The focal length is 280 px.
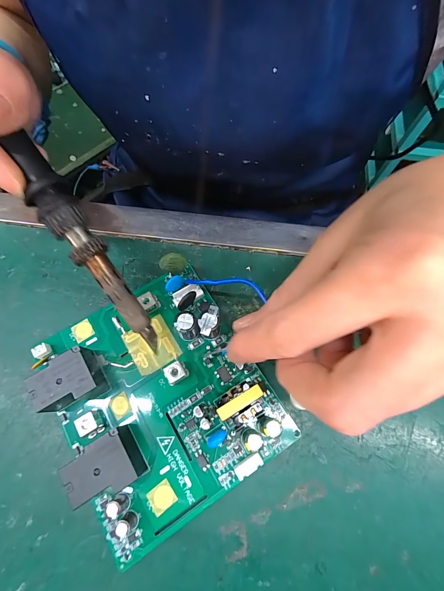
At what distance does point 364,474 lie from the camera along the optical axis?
0.514 ft

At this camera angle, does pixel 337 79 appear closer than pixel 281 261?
Yes

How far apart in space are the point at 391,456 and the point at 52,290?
0.773 ft

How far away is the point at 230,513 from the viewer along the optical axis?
0.15m

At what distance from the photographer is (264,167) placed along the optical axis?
0.22m

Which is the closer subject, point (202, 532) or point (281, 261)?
point (202, 532)

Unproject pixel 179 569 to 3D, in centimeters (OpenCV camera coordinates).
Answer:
(-2.1, 13.8, 14.1)

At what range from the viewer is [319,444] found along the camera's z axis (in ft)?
0.53

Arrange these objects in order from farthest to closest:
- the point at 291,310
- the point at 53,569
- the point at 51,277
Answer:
the point at 51,277, the point at 53,569, the point at 291,310

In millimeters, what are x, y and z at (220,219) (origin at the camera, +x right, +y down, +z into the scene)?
(-1, -56, 206)

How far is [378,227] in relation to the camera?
3.55 inches

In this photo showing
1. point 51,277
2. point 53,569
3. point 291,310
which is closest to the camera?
point 291,310

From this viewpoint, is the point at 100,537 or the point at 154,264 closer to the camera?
the point at 100,537

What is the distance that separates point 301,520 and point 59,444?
0.14 metres

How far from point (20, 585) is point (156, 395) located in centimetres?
10.7

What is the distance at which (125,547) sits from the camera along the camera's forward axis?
0.14 m

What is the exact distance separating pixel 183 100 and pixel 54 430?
197 mm

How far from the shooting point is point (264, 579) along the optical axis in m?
0.14

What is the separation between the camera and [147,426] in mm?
160

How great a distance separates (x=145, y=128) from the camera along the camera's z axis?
177 mm

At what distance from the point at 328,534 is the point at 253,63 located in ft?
0.78

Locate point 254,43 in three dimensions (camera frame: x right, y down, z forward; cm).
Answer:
(1.4, -10.9, 12.2)

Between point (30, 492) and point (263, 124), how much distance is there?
0.24 metres
